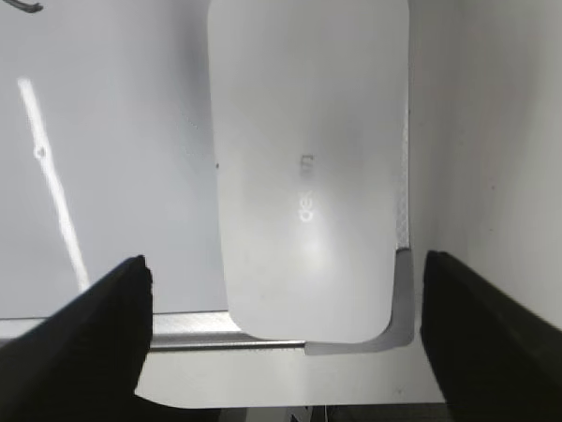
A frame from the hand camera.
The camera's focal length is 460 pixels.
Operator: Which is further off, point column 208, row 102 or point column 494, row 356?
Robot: point column 208, row 102
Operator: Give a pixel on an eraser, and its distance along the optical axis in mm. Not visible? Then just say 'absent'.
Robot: column 312, row 158, 154 millimetres
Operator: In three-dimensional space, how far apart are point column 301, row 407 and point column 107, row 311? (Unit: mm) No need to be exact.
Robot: around 180 millimetres
